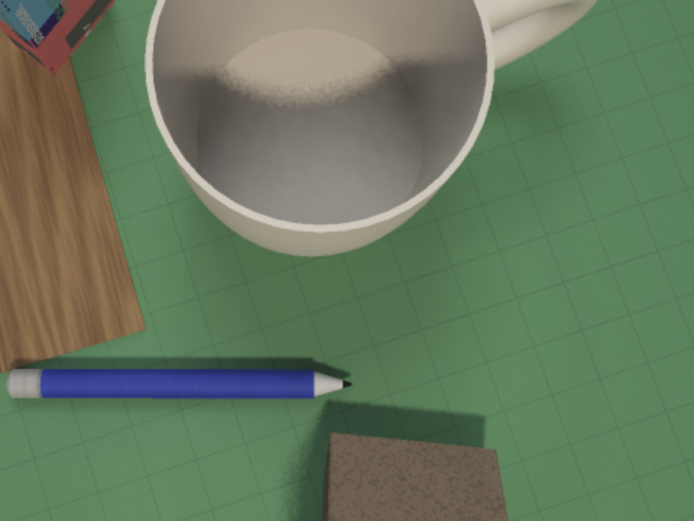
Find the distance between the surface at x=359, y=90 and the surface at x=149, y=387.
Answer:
9.9 centimetres
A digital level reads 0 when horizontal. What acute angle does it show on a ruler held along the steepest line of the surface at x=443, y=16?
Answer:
89 deg
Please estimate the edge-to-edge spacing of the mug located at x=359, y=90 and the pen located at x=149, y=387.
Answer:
3.0 centimetres
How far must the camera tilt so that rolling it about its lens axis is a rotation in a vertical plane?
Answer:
82 deg
